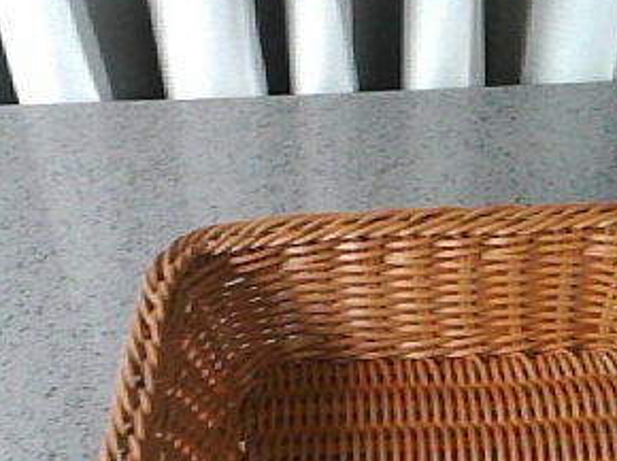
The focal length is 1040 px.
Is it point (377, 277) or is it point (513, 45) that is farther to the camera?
point (513, 45)

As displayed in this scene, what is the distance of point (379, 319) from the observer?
45.4cm

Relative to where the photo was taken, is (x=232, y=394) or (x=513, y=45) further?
(x=513, y=45)

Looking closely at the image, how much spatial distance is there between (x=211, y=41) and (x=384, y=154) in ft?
0.419

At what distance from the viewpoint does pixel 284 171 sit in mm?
597

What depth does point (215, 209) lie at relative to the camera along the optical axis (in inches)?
22.56

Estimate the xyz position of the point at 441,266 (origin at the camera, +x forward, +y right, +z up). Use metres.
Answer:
(0.444, 0.057, -0.015)

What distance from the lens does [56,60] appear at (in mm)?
653

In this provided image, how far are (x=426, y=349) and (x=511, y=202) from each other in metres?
0.137

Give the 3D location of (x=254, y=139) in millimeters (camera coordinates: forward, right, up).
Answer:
(624, -31, 54)

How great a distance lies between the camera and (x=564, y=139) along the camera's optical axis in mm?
603

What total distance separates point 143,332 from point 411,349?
11.9cm

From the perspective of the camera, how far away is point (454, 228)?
43.9 centimetres

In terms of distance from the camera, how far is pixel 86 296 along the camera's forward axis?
52.5cm

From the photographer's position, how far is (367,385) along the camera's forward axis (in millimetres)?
446

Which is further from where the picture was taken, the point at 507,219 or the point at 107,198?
the point at 107,198

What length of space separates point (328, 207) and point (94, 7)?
7.71 inches
